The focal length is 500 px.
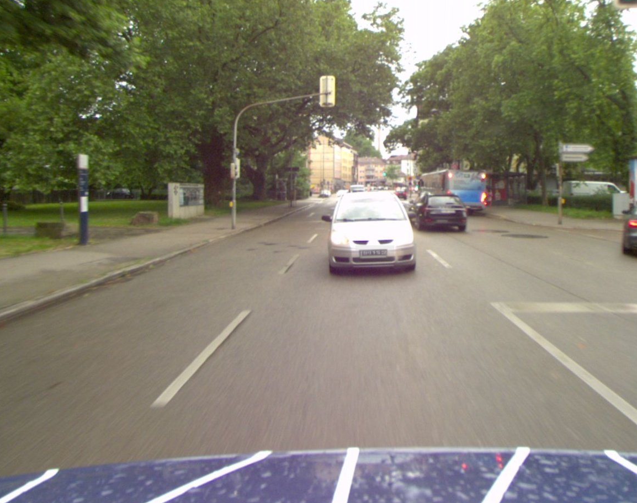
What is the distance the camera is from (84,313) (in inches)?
318

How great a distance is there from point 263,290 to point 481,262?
502 centimetres

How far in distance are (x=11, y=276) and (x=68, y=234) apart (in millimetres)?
5129

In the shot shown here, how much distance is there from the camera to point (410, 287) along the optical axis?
8673mm

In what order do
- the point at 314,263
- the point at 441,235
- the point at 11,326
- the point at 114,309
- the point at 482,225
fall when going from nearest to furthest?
1. the point at 11,326
2. the point at 114,309
3. the point at 314,263
4. the point at 441,235
5. the point at 482,225

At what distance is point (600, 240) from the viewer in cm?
1631

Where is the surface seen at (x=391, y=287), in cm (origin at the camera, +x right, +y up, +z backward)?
(133, -59, -883)

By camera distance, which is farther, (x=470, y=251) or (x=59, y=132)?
(x=59, y=132)

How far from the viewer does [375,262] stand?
8.98 meters

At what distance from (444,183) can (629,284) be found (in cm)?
2361

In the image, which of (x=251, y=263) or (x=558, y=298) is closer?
(x=558, y=298)

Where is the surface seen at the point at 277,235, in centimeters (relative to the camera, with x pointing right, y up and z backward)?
(-145, 68, -1945)

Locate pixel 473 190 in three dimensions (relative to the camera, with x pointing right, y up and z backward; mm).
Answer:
(9743, 3869, -30154)

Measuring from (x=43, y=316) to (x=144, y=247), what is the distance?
7219mm

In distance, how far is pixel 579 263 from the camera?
11173mm

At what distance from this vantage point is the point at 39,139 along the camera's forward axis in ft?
79.6

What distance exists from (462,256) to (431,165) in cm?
6003

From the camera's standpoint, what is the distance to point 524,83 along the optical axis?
31071 millimetres

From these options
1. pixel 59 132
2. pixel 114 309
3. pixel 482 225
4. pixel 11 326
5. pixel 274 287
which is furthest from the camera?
pixel 59 132

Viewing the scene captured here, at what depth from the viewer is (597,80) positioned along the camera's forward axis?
28.2 metres

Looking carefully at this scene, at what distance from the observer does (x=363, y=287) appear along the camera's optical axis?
29.6 ft

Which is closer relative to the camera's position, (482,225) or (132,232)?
(132,232)

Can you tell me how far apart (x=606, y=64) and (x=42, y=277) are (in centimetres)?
2635
